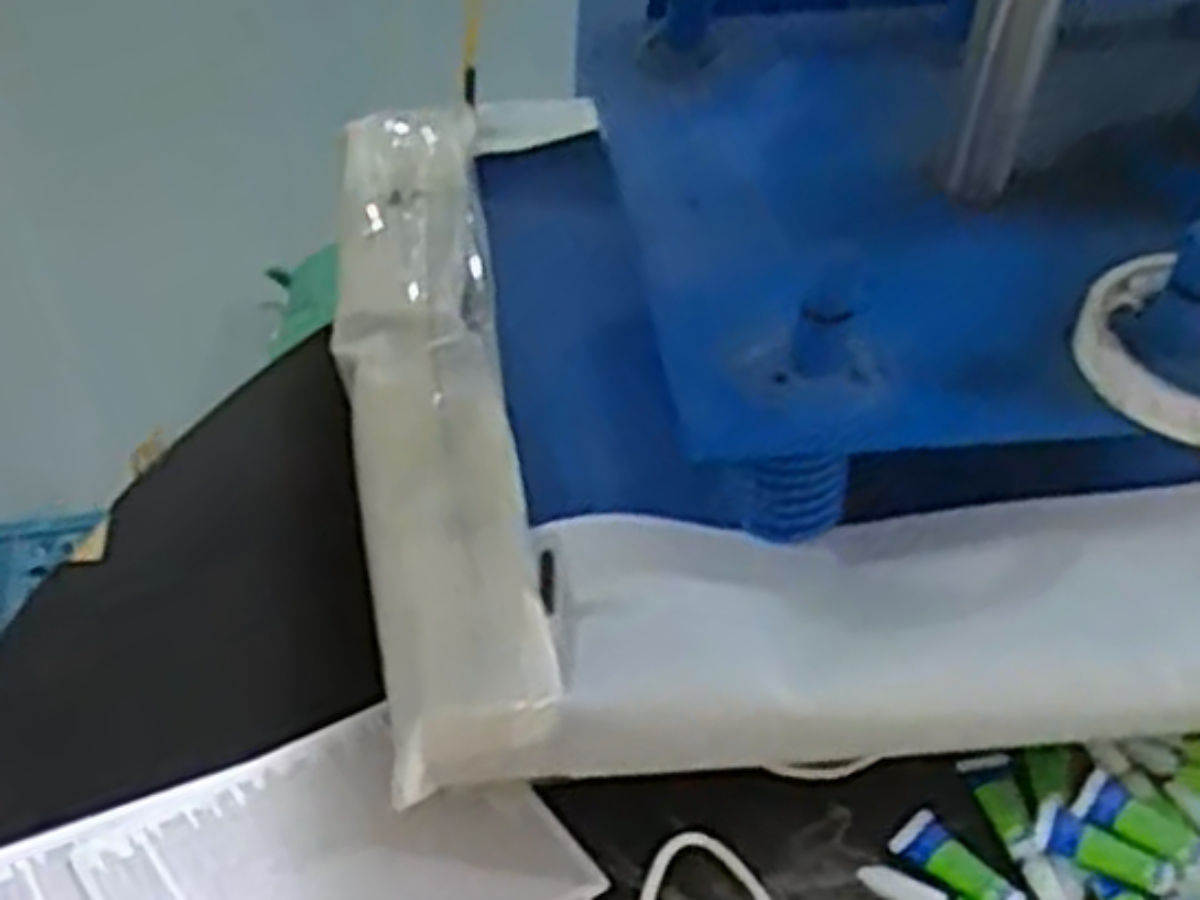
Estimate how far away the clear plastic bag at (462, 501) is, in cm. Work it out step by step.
Opposite edges: (391, 115), (485, 782)
Physical span ≈ 30.0 cm
Span in the image = sqrt((485 - 391)^2 + (782 - 115)^2) = 674 px
Focal length ≈ 1500 px
Distance = focal length * physical span / span in the image = 1500 * 30.0 / 674 = 66.8 cm
